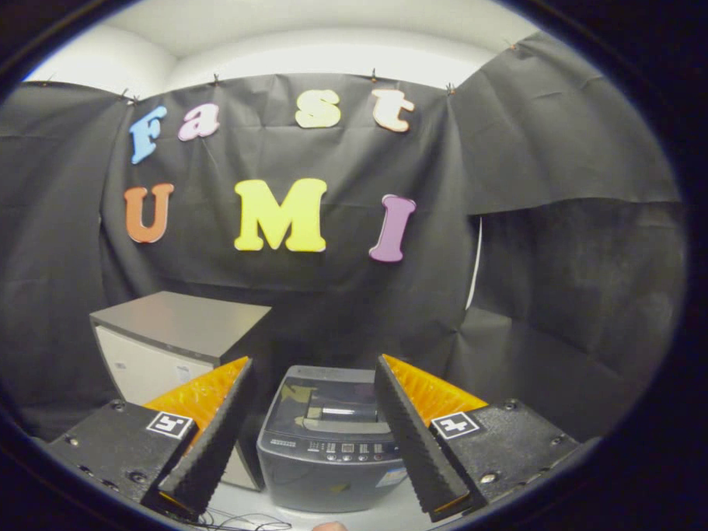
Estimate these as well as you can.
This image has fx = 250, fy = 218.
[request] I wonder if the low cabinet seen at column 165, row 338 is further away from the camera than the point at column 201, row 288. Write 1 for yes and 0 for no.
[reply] 0
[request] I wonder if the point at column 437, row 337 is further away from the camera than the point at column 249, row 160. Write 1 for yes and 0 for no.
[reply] 1
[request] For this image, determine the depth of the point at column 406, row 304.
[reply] Around 943 mm
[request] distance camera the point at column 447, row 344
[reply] Around 917 mm
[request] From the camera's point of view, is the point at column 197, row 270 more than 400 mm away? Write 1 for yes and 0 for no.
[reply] 1
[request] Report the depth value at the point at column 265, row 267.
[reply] Around 868 mm
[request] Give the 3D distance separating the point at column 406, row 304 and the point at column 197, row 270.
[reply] Around 829 mm
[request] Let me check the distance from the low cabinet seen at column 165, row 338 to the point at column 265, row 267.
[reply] Around 565 mm
